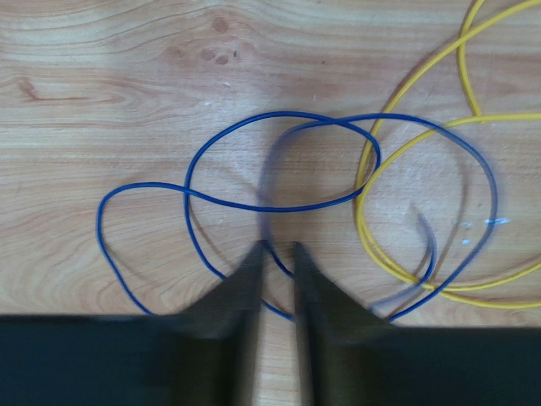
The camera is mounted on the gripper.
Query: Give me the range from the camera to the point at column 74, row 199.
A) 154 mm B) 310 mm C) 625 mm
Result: A
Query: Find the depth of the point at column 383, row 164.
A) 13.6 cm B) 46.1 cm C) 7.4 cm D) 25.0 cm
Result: A
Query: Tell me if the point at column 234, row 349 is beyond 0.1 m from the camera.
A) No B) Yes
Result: A
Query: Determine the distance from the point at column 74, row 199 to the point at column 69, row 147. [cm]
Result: 2.2 cm.
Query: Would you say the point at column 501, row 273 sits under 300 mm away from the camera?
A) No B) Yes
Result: B
